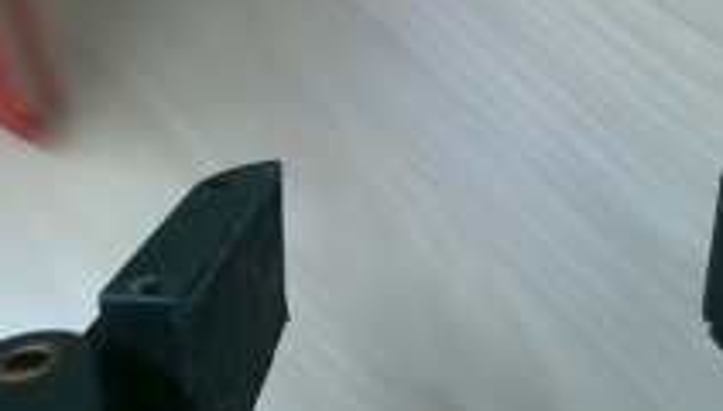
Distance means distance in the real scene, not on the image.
**How far would I have to move to get from point (443, 409) to point (508, 306) in a straight line? Round it.**
1in

**What's the camera depth reading for point (419, 409)? Round it.**
6in

**how far away is point (478, 399) from the camera in this shot
Round it.**
6in

